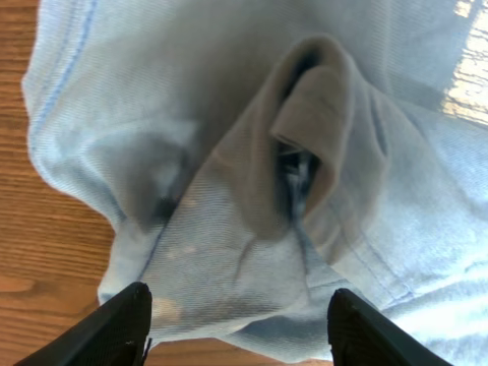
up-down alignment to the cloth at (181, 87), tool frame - up by 5.1 centimetres
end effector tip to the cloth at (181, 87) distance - 7.4 centimetres
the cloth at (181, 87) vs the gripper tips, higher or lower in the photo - higher
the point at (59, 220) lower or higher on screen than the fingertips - higher
